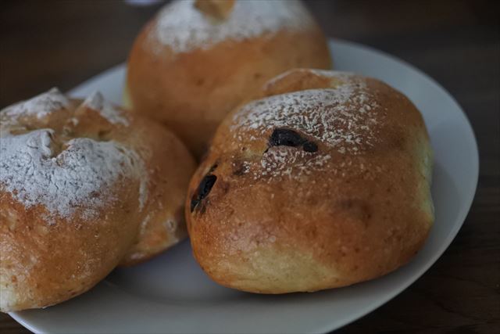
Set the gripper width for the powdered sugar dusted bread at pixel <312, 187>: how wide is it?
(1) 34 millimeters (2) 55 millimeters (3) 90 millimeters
(3) 90 millimeters
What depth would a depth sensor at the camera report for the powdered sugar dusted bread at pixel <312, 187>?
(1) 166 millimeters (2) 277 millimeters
(2) 277 millimeters
